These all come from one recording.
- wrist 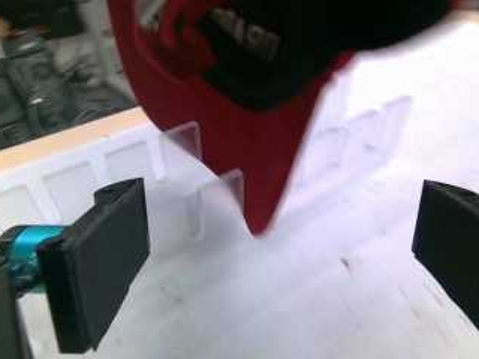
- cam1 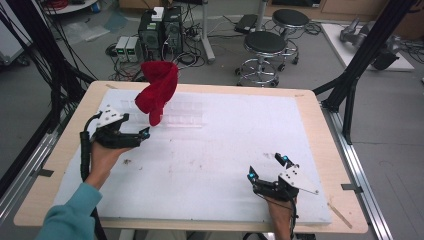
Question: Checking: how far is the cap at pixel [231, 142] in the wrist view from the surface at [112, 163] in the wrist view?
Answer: 8.2 cm

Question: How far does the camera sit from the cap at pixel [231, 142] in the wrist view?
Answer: 20.1 cm

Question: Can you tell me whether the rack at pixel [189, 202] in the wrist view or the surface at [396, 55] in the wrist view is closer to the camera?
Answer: The rack at pixel [189, 202] in the wrist view

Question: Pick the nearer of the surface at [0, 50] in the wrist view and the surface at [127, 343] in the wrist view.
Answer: The surface at [127, 343] in the wrist view

